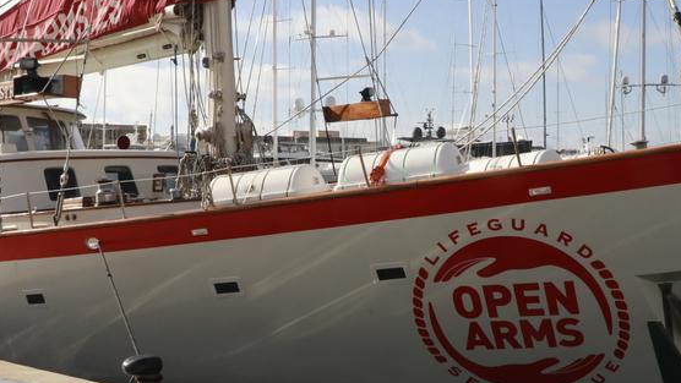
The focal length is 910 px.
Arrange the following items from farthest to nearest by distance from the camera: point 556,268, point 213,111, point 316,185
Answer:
point 213,111 → point 316,185 → point 556,268

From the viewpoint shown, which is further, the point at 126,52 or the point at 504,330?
the point at 126,52

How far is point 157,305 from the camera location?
872 centimetres

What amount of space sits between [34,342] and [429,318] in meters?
4.64

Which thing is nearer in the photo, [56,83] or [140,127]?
[56,83]

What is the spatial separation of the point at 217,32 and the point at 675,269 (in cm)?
590

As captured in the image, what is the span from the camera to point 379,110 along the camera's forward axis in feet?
30.2

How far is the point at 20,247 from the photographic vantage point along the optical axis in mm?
9503

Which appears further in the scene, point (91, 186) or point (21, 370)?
point (91, 186)

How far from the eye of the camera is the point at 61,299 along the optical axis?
9.43 metres

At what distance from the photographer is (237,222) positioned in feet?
26.1

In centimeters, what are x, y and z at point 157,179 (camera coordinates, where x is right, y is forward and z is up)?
(-191, 997, 13)

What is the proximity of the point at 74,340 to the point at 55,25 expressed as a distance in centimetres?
370

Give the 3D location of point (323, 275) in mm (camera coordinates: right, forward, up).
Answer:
(-128, 7695, -709)

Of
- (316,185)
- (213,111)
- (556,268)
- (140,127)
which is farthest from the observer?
(140,127)

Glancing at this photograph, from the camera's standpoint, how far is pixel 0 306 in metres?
10.0

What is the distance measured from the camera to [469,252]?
700 centimetres

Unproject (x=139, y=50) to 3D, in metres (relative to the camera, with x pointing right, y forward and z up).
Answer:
(-2.29, 10.89, 1.62)

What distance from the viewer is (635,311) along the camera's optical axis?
6714mm

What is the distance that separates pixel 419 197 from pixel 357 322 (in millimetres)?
1342

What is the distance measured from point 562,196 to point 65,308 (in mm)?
5294

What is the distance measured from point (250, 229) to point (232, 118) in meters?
2.95

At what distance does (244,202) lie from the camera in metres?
8.10
